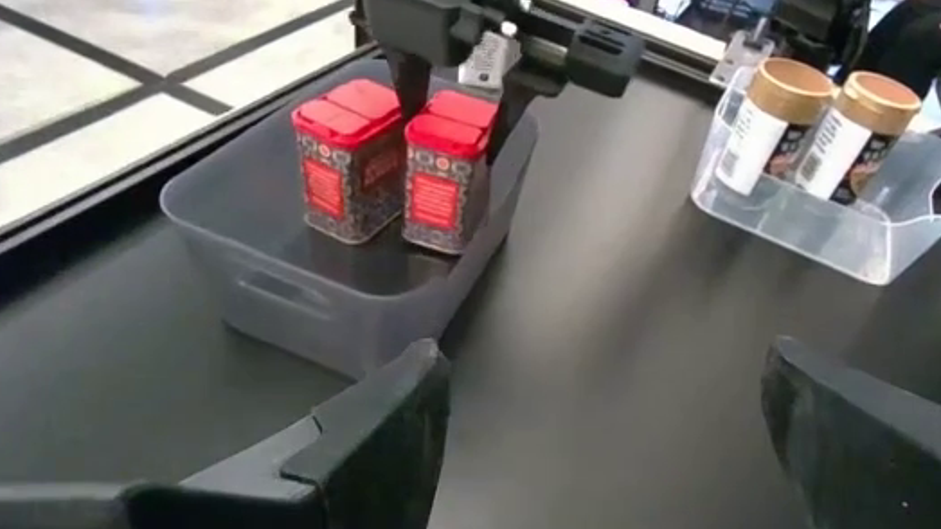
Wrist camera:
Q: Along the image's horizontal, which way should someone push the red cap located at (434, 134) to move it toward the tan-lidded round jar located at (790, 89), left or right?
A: Right.
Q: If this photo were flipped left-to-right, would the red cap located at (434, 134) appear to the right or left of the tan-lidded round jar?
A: Right.
